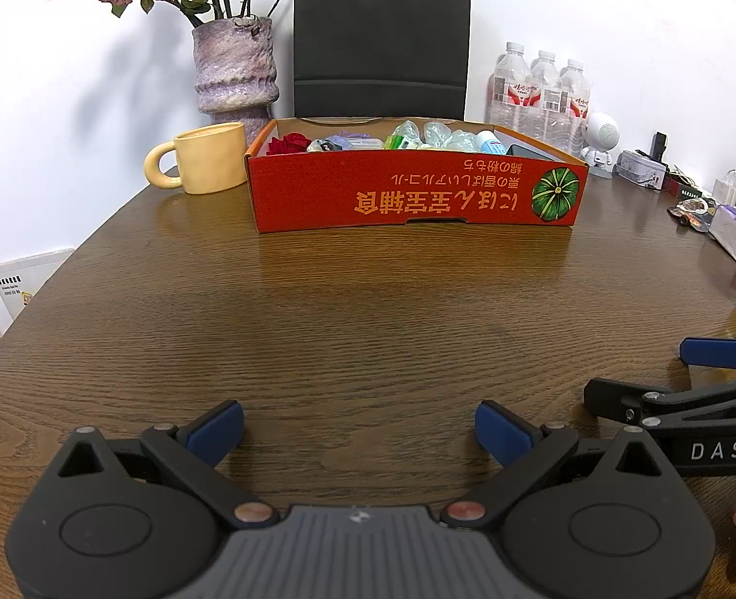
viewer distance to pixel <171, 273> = 25 cm
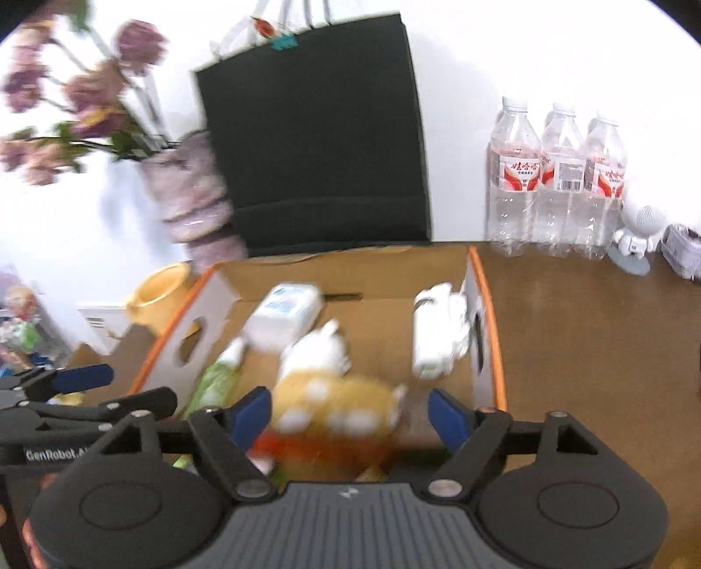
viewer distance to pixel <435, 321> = 32 cm
